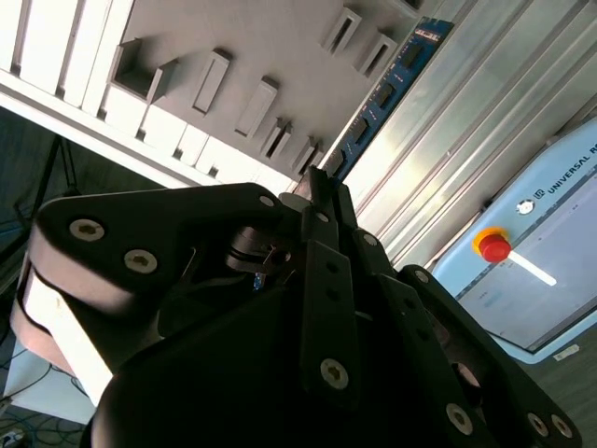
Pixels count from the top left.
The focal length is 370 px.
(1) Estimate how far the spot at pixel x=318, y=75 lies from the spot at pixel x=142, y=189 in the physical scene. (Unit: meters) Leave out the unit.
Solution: 1.103
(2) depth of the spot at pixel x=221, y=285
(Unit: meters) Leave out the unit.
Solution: 0.105
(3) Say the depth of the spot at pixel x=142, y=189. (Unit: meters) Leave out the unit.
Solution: 1.280
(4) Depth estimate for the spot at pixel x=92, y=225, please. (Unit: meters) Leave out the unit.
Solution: 0.076
